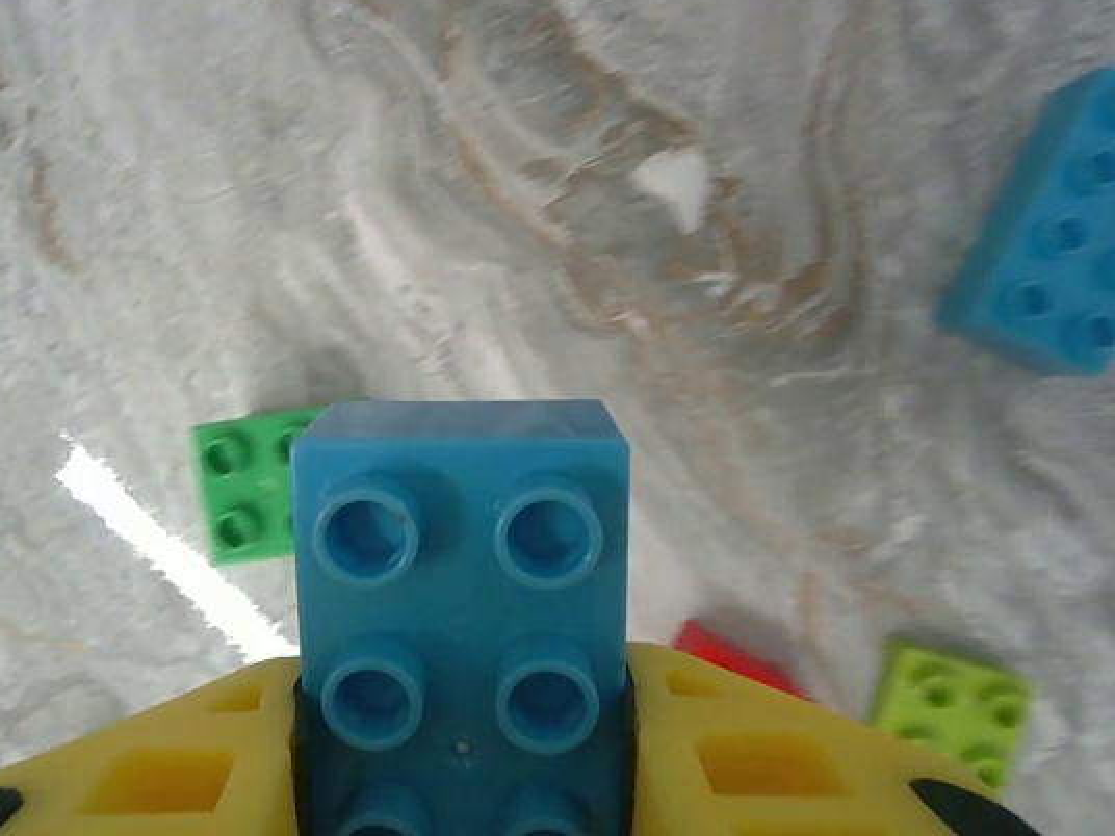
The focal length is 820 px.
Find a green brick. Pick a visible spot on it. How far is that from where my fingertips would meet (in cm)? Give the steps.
Where the fingertips would meet: at (461, 695), depth ≈ 9.3 cm
Green brick: at (246, 485), depth ≈ 18.2 cm
Forward = object depth − fingertip depth = 18.2 − 9.3 = 8.9 cm
Right of the fingertips ≈ -4.7 cm
Down from the fingertips ≈ -1.3 cm
Straight-line distance = √(forward² + right² + down²) = √(8.9² + (-4.7)² + (-1.3)²) = 10.1 cm
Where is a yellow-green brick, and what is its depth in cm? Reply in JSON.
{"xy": [955, 706], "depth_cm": 19.5}
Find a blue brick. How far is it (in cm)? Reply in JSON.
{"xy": [458, 616], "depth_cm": 7.8}
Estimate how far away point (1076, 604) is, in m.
0.20
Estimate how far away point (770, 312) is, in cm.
20.6
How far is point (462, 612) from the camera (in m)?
0.08
